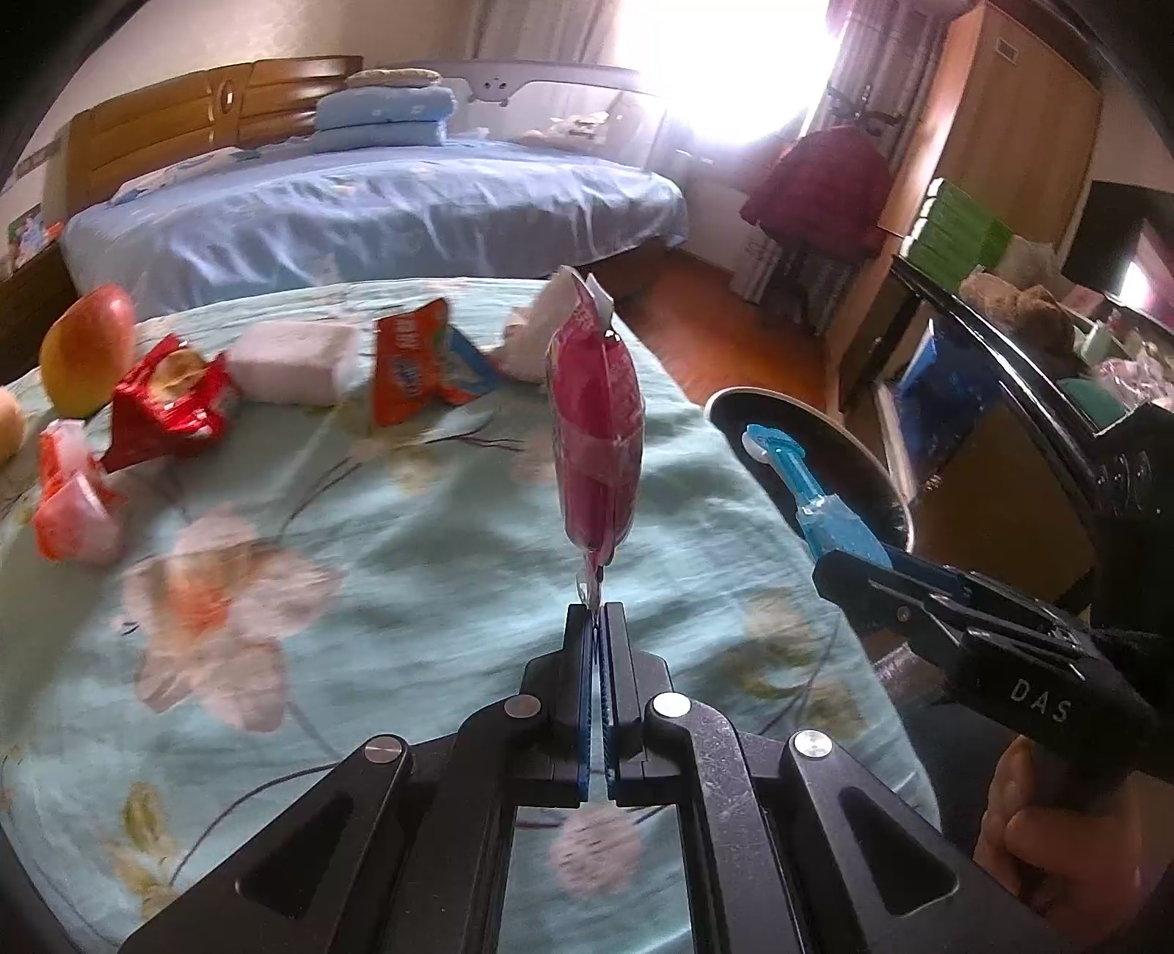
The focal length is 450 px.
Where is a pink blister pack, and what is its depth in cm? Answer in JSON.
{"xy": [595, 419], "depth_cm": 8.9}
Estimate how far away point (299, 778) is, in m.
0.10
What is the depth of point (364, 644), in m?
0.14
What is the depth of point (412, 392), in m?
0.21
